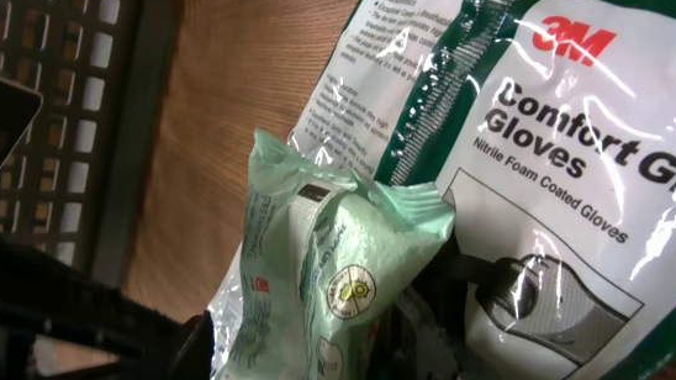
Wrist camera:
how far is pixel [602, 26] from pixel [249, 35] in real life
19.6cm
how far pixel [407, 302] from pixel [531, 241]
It comes to 3.4cm.
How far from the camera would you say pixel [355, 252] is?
9.6cm or so.
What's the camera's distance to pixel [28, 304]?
Roughly 11.6cm.
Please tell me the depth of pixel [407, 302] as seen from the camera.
It's 10.8cm away.
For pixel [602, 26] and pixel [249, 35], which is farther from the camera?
Probably pixel [249, 35].
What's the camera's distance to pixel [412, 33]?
Maybe 12.6cm.
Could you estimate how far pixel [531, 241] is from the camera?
Maybe 9.4cm.
